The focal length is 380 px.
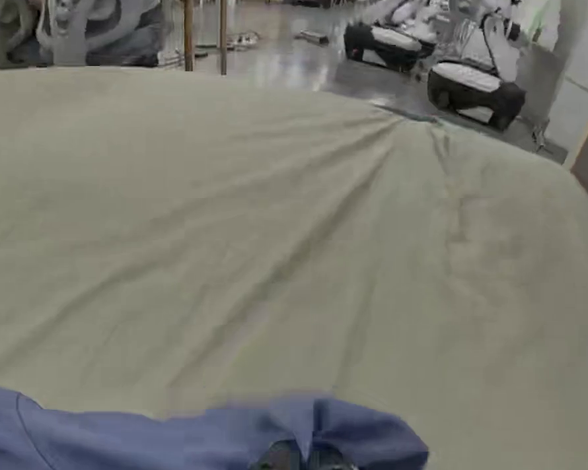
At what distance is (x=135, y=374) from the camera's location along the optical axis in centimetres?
25.5

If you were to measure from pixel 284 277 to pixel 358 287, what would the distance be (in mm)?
72

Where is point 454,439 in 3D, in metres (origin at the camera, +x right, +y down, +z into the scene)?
(0.124, 0.156, 0.244)

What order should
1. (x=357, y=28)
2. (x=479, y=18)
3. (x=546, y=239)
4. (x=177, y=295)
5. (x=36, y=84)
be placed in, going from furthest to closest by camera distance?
(x=357, y=28), (x=479, y=18), (x=36, y=84), (x=546, y=239), (x=177, y=295)

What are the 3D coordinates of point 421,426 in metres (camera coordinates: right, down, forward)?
(0.098, 0.145, 0.251)

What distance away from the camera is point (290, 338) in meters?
0.302

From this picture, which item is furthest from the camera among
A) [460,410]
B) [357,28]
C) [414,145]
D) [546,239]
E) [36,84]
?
[357,28]

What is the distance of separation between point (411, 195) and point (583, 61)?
266.7cm

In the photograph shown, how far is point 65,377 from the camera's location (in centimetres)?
24.1

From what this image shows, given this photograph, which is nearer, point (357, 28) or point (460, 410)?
point (460, 410)

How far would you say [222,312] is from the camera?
0.313m

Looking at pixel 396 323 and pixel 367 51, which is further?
pixel 367 51

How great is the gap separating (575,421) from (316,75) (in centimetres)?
282.2

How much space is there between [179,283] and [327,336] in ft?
0.462

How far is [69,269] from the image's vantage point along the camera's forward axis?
32.4 centimetres

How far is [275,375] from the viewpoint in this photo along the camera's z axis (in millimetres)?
273

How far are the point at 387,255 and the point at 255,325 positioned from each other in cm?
17.2

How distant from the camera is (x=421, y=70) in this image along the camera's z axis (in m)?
3.268

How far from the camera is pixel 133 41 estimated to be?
4.104 feet

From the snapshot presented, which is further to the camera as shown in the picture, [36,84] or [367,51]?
[367,51]

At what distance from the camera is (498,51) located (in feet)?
7.366

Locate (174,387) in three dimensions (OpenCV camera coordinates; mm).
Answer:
(-89, 110, 253)

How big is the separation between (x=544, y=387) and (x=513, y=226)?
0.276 metres
